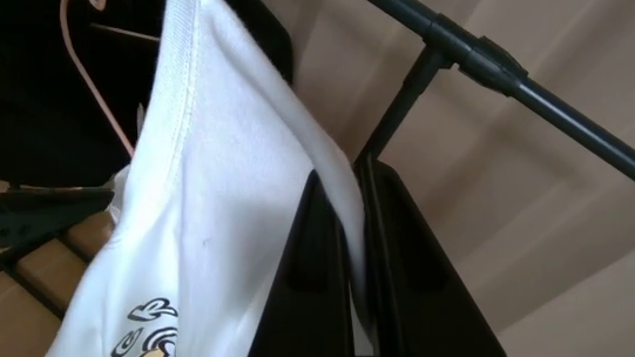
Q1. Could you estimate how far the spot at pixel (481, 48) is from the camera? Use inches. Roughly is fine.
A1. 12 in

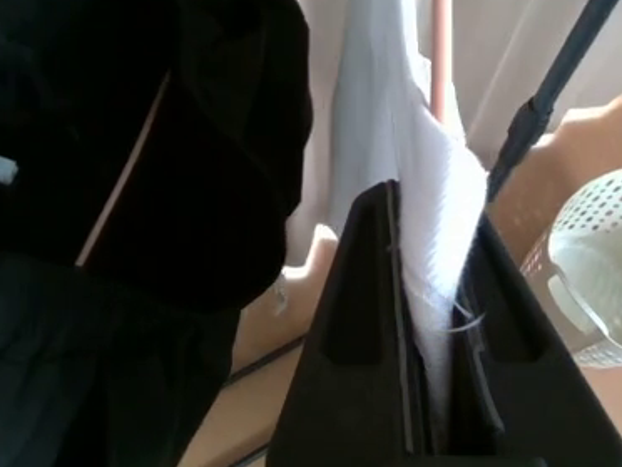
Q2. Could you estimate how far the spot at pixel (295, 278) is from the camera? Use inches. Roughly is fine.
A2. 50 in

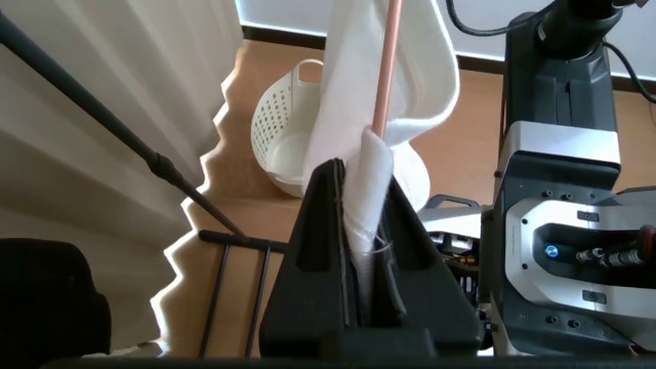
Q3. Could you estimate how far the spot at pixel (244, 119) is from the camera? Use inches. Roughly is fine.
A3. 58 in

